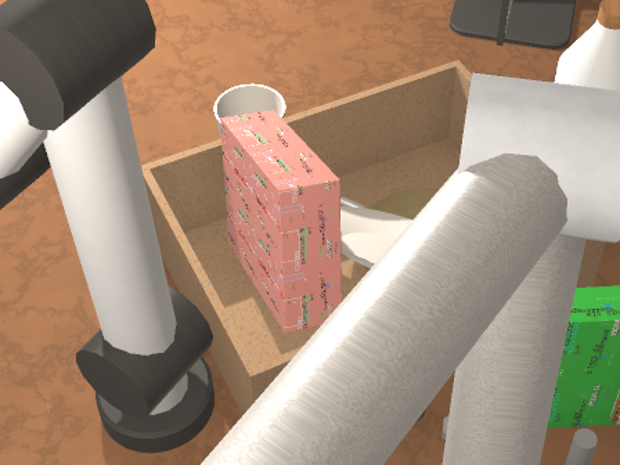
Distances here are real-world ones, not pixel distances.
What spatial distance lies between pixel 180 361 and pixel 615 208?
511mm

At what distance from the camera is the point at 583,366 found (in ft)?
3.243

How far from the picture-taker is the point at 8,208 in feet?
4.214

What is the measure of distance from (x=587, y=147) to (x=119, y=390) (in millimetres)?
553

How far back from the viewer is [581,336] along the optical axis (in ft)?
3.127

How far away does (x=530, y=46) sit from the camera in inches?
57.76

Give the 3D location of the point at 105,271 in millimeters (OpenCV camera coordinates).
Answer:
(-168, 32, 893)

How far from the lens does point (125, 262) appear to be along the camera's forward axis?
0.887m

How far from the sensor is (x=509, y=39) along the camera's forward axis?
1466mm

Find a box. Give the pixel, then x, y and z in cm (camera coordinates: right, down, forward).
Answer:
(608,354), at (27.4, 11.3, 97.7)

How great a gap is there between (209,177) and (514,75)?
472 mm

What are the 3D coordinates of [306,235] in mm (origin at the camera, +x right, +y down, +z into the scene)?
(-3, 3, 1017)

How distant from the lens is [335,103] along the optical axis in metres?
1.219

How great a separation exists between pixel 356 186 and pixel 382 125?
8.1 centimetres

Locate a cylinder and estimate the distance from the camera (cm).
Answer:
[580,453], 99.8 cm

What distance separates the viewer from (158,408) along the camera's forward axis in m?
1.048
